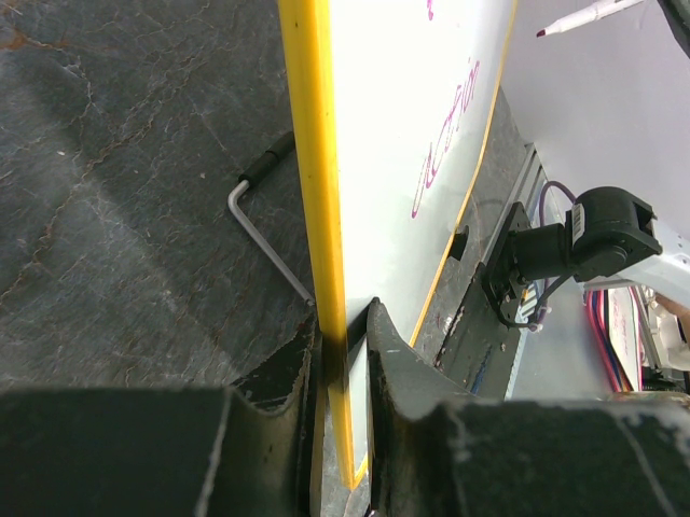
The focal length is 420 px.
Q: I need to center on the marker located at [566, 22]. Shift left or right?
A: right
